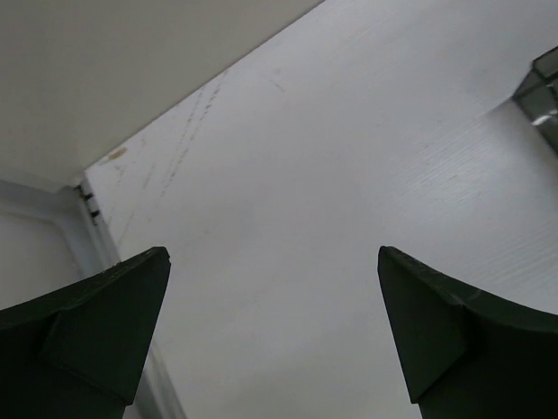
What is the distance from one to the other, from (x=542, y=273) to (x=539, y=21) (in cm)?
26.8

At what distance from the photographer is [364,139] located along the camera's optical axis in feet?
1.322

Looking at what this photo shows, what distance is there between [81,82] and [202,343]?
32.3cm

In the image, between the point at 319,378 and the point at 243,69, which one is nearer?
the point at 319,378

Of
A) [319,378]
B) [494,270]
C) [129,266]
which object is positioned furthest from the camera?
[319,378]

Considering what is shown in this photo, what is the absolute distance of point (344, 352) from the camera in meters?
0.370

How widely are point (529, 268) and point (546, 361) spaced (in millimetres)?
352

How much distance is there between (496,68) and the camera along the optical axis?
37.7cm

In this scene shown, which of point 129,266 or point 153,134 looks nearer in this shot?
point 129,266

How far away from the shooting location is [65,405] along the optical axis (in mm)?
82

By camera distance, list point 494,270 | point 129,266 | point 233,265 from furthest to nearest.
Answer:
point 233,265, point 494,270, point 129,266

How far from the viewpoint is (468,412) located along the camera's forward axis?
0.078 meters

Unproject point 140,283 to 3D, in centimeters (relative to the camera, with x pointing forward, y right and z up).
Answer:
(12.4, -4.9, -2.6)

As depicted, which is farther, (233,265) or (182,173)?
(182,173)

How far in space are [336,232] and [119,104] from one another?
0.306 meters

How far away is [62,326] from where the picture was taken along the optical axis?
8.1cm

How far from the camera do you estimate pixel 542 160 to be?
35.0cm

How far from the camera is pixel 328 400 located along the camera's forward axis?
14.40 inches

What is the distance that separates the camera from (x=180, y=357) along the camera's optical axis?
16.48 inches

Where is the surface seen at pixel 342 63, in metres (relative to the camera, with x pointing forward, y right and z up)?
(0.426, 0.077, 0.176)

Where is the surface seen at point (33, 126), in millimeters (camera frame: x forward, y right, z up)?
(405, -281, 95)

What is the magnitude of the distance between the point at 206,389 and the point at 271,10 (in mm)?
453

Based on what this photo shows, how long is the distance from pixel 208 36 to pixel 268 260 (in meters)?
0.270
